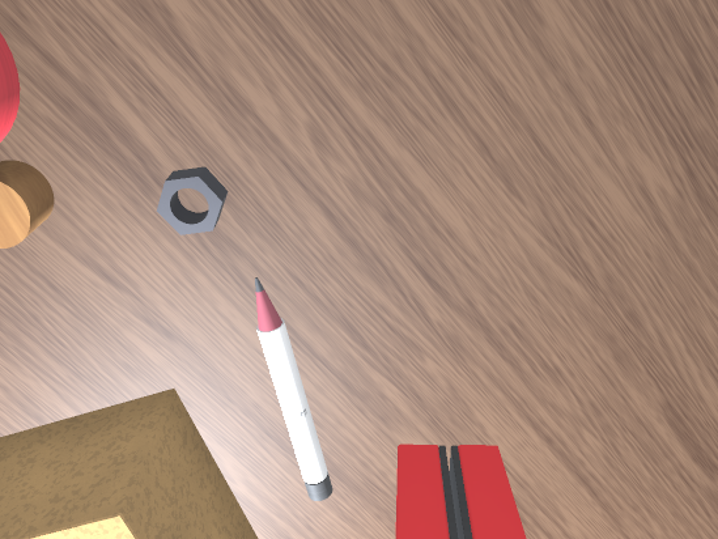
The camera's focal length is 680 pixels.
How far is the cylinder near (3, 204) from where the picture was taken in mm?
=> The camera sees the cylinder near (3, 204) at a depth of 287 mm.
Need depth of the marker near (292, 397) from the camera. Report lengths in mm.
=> The marker near (292, 397) sits 343 mm from the camera.
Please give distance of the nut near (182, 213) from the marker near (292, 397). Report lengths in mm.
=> Between the nut near (182, 213) and the marker near (292, 397), the distance is 106 mm.
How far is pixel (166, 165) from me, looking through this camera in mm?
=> The range from the camera to pixel (166, 165) is 303 mm.
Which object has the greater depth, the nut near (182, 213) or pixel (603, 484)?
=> Checking the nut near (182, 213) against pixel (603, 484), the farther from the camera turns out to be pixel (603, 484).
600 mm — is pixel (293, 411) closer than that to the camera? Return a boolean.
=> true
